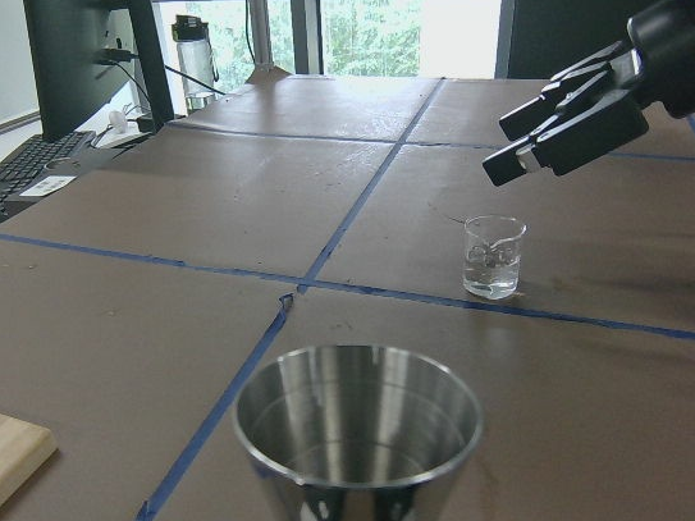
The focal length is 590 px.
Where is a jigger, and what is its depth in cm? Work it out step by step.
Location: (350, 501)
Endpoints: (252, 464), (462, 464)
Apparent size = 462 - 252 = 210 px
Real size ≈ 5.9 cm
Depth = focal length * real size / apparent size = 590 * 5.9 / 210 = 16.6 cm
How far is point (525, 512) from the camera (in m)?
0.330
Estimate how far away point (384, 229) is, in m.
0.636
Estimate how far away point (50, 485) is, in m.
0.366
